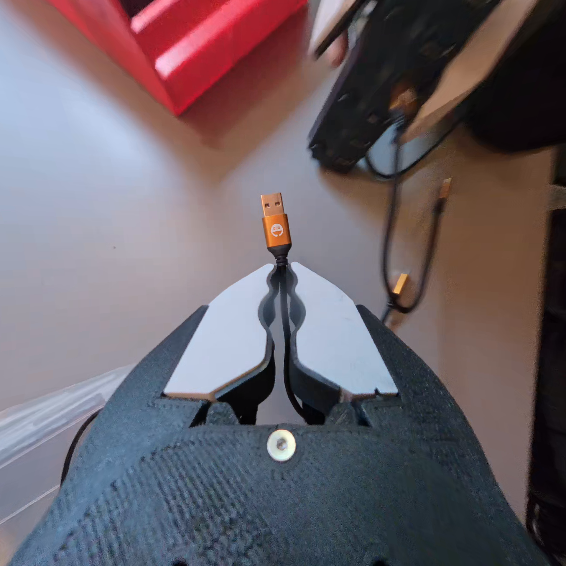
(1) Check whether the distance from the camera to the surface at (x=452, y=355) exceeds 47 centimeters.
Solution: No.
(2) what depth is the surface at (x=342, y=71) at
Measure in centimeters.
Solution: Around 15.2 centimeters.
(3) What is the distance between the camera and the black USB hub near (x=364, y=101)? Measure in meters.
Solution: Around 0.156 meters.
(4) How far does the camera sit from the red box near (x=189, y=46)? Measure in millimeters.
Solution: Around 166 millimeters.
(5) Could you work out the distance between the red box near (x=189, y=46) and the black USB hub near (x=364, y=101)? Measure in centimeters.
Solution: Around 12.8 centimeters.
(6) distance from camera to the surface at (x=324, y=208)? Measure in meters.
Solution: Around 0.222 meters.
